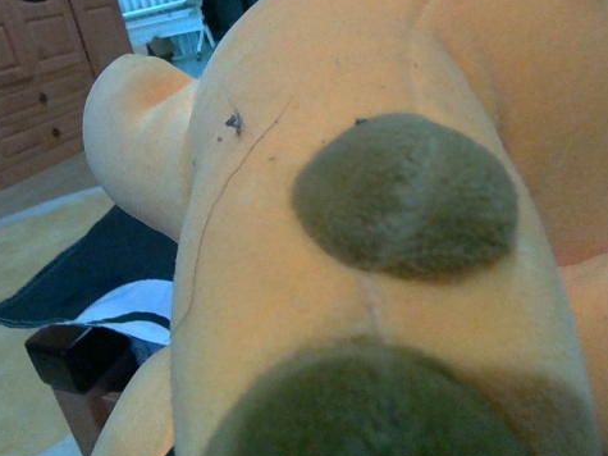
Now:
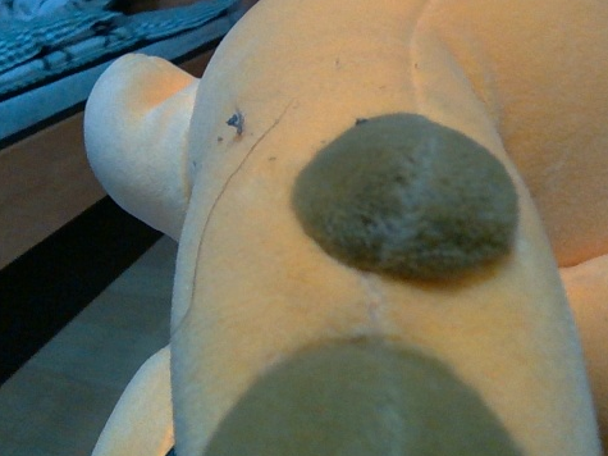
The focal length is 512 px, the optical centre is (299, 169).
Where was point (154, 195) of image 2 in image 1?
moved
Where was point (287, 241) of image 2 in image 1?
moved
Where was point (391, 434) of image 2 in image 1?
moved
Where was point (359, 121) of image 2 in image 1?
moved
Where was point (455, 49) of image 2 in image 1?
moved
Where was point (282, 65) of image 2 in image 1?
moved
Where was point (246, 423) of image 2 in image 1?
on the gripper
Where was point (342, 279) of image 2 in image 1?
moved
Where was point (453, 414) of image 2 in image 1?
on the gripper
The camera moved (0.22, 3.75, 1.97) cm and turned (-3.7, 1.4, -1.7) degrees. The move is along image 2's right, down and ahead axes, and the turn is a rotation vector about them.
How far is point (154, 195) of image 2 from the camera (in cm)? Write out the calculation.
In image 1: it moved, so can't triangulate
Depth ≈ 11.6 cm
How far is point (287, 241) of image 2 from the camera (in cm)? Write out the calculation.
In image 1: it moved, so can't triangulate
Depth ≈ 6.1 cm
